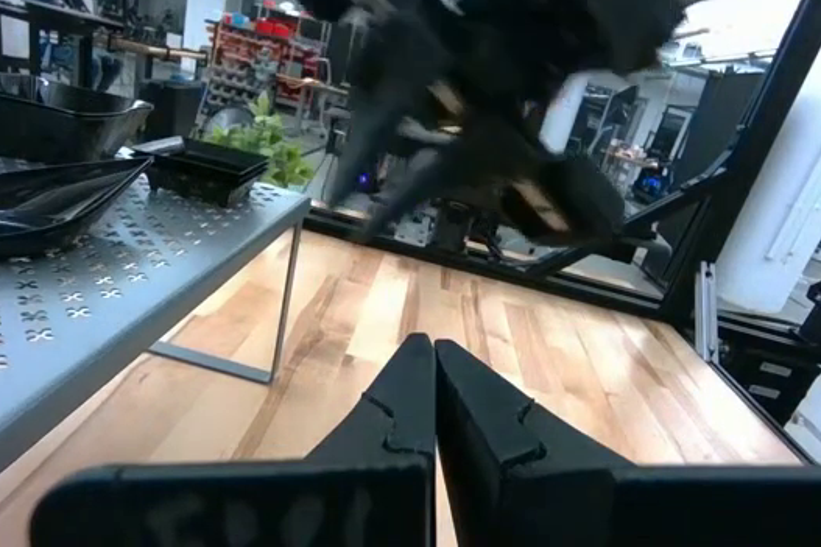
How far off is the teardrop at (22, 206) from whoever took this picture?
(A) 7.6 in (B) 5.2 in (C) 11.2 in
(A)

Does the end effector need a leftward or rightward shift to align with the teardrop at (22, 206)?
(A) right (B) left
(B)

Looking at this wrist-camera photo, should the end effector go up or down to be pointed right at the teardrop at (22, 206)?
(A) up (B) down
(A)

